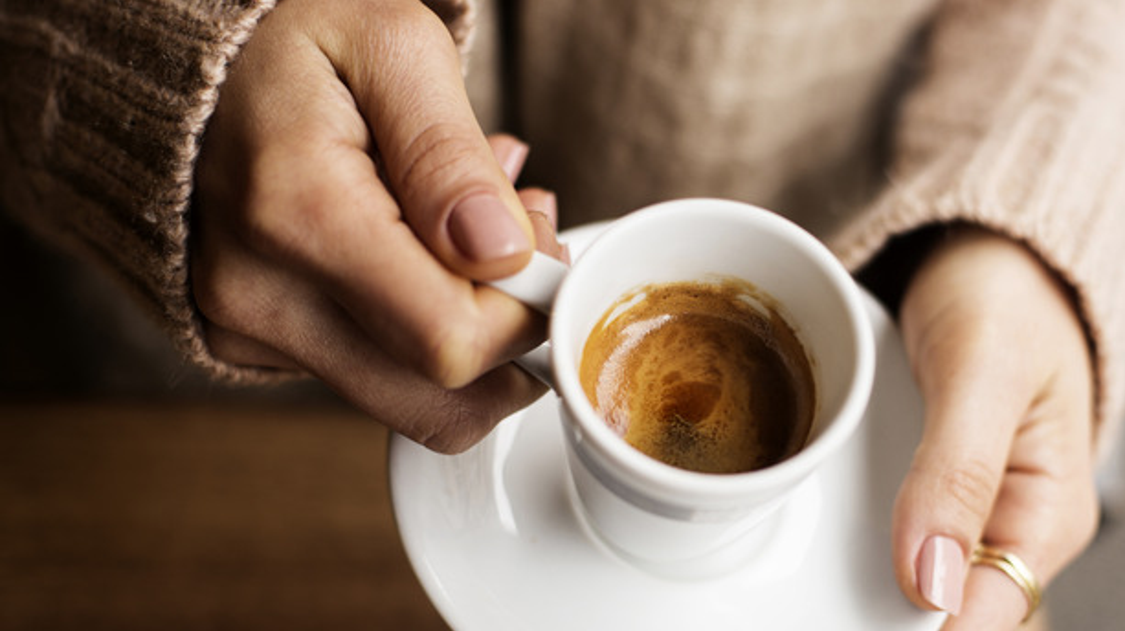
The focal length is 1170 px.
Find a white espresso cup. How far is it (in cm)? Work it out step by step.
Pixel: (679, 255)
Edge pixels: (646, 564), (738, 204)
Size in pixels = √((738 - 646)² + (564 - 204)²) = 372 px
Physical size ≈ 7.3 cm
Distance from the camera = focal length × physical size / size in pixels = 1170 × 7.3 / 372 = 23.0 cm
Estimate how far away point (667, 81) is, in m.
0.335
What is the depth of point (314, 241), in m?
0.203
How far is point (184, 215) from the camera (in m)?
0.225
